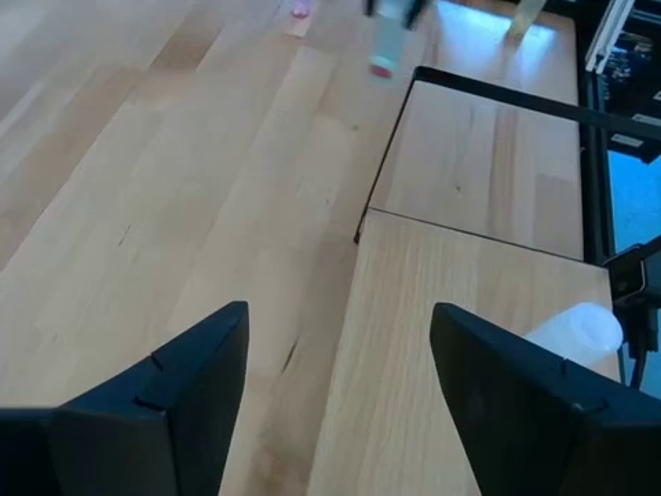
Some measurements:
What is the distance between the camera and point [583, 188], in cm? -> ~48.0 cm
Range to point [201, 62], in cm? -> ~48.5 cm
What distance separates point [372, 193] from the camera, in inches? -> ~16.9 in
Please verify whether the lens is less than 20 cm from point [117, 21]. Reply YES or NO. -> NO
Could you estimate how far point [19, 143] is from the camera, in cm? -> ~39.7 cm
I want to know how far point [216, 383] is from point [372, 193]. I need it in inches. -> ~14.3 in
